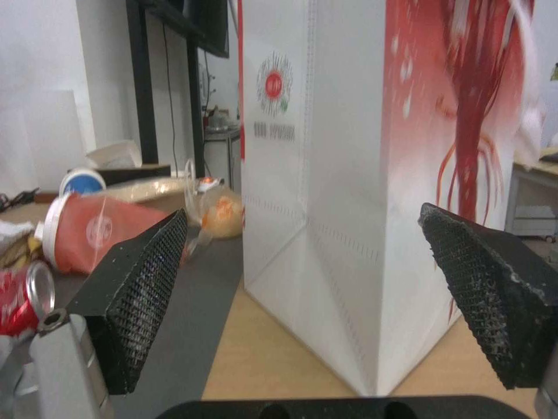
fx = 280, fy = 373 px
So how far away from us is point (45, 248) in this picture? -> Somewhere near 38.0 cm.
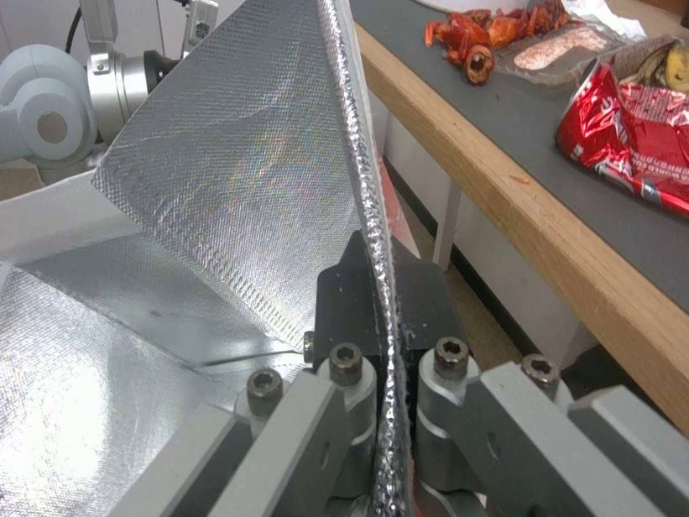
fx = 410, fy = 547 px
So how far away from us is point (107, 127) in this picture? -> Somewhere near 43.2 cm.
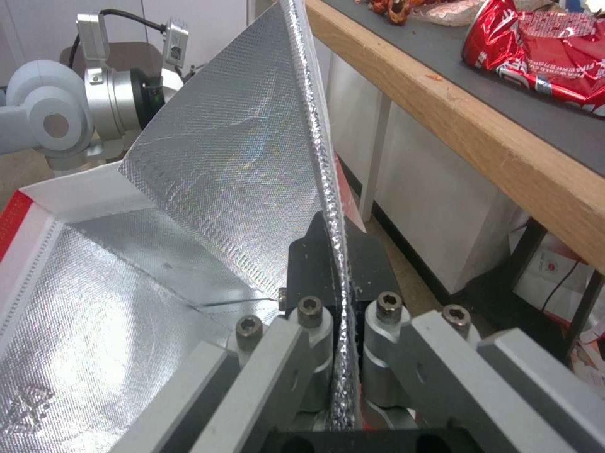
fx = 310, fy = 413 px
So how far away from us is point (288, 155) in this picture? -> Somewhere near 17.4 cm.
